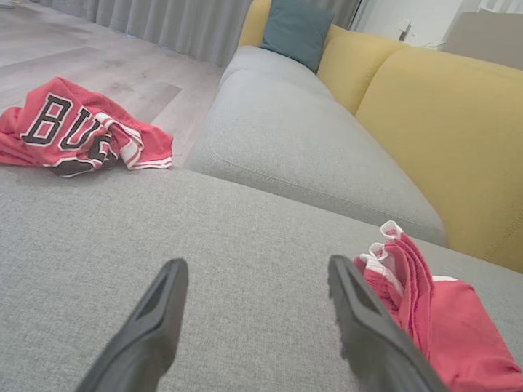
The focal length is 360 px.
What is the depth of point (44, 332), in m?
0.214
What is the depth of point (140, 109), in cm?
170.1
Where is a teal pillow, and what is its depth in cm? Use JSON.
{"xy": [297, 22], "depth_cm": 247.2}
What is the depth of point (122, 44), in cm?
288.3
